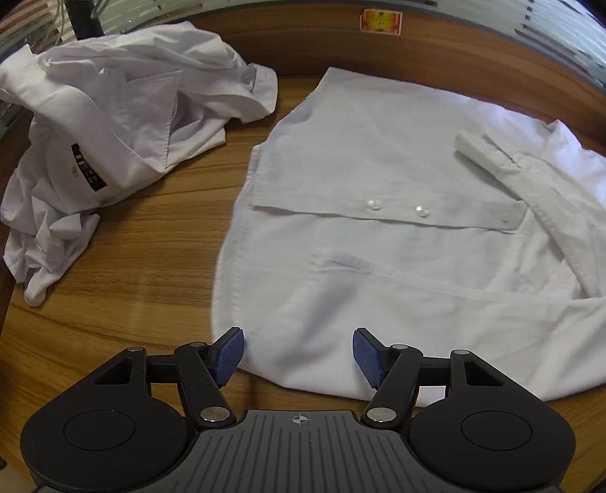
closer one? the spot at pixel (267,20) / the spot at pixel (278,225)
The spot at pixel (278,225)
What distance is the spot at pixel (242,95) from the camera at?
26 centimeters
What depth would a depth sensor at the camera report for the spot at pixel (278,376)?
16 centimeters
